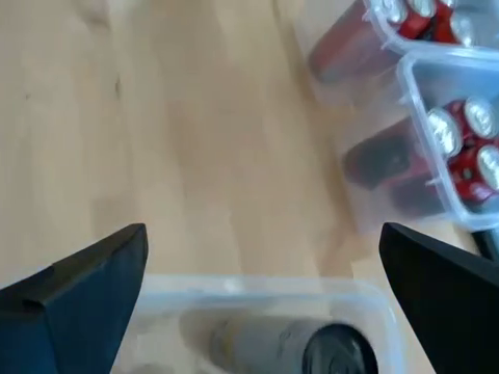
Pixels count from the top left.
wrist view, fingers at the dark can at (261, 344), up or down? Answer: To line up on the dark can at (261, 344), the camera view shows the gripper should go down.
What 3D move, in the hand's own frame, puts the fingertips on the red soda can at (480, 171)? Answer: The hand-frame displacement from the fingertips to the red soda can at (480, 171) is 26.0 centimetres right, 5.8 centimetres down and 25.9 centimetres forward.
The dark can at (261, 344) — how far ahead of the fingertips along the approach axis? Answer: The axial distance from the jaws to the dark can at (261, 344) is 9.7 centimetres.
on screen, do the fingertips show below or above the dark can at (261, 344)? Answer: The fingertips appear above the dark can at (261, 344) in the image.
